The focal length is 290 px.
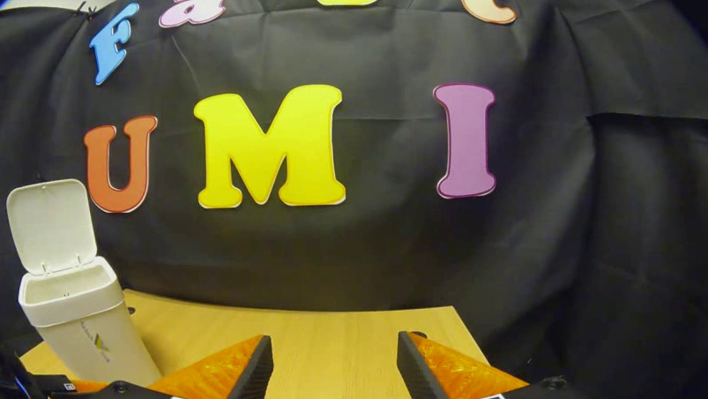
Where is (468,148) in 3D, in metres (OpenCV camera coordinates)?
(0.258, -0.131, 0.591)

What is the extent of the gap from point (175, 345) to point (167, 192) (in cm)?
43.4

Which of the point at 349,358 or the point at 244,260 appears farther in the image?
the point at 244,260

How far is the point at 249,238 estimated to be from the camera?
62.7 centimetres

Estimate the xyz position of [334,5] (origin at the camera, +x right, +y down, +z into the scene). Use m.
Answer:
(-0.038, -0.579, 0.574)

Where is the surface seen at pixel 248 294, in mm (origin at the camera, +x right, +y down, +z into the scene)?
(-282, 287, 681)

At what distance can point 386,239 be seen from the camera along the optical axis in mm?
643

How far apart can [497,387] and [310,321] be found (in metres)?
0.672

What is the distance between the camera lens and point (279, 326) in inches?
24.96

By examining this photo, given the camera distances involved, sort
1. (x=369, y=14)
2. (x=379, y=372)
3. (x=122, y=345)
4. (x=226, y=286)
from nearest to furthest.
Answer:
1. (x=122, y=345)
2. (x=379, y=372)
3. (x=369, y=14)
4. (x=226, y=286)

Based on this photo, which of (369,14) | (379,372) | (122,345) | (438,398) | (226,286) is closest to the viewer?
(438,398)

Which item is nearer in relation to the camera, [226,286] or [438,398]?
[438,398]

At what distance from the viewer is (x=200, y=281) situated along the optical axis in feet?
2.175

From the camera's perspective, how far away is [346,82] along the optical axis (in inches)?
22.85

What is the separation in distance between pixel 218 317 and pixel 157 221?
0.340 m

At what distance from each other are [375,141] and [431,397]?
562 mm

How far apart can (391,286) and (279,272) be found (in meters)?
0.286

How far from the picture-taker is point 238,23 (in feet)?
1.842

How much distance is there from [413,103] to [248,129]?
36.9cm

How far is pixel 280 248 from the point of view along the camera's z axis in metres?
0.636

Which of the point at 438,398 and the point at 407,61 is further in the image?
the point at 407,61

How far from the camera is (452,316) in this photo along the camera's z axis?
675 millimetres

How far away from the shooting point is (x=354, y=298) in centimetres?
69.5
